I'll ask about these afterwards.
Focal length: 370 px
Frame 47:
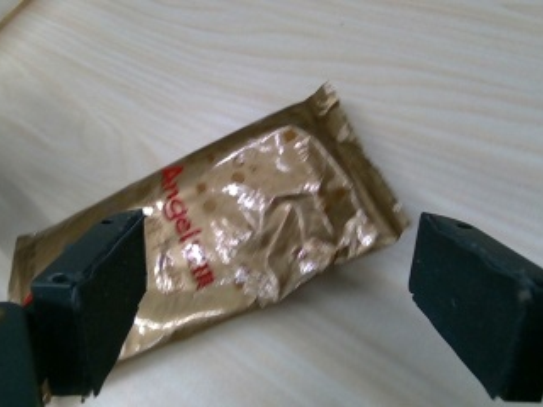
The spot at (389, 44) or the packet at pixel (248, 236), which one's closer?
the packet at pixel (248, 236)

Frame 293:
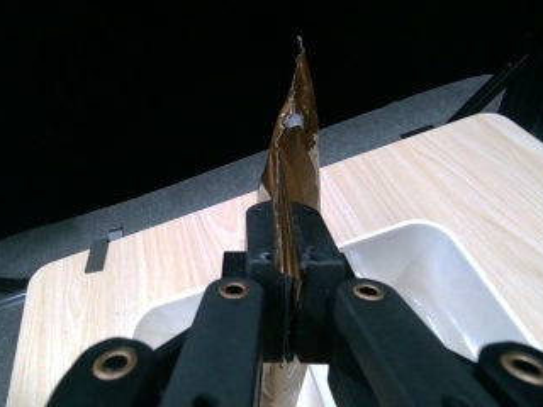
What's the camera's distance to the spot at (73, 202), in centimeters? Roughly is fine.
~112 centimeters

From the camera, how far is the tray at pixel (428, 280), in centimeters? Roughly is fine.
~30 centimeters

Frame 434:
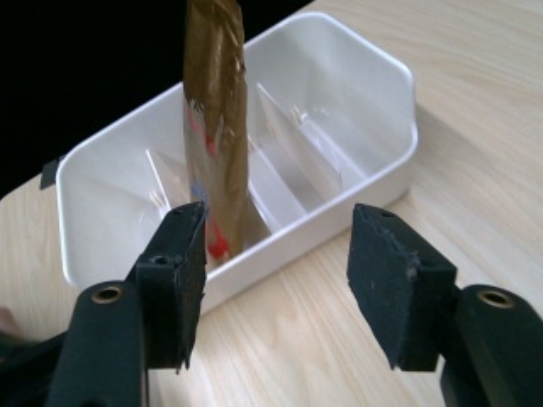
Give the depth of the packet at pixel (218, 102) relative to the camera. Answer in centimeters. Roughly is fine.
~19 centimeters

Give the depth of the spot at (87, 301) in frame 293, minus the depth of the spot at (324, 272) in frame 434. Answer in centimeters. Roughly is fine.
12 centimeters

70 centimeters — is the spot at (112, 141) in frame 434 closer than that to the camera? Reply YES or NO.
YES

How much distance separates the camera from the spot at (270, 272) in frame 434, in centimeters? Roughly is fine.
~26 centimeters

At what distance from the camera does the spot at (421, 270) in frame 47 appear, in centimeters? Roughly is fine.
~10 centimeters

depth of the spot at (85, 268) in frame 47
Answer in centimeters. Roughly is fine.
~7 centimeters

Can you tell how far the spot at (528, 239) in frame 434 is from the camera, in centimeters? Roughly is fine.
~24 centimeters

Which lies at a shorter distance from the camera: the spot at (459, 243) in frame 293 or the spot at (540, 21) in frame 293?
the spot at (459, 243) in frame 293

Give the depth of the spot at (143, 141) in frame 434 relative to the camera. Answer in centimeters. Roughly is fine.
~30 centimeters

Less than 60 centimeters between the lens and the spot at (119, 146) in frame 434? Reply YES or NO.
YES

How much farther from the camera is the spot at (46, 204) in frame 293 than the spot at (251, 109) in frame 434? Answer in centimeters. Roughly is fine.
77 centimeters

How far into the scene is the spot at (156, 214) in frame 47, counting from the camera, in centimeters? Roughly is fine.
~17 centimeters

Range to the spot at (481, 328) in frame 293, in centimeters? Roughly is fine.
~25 centimeters

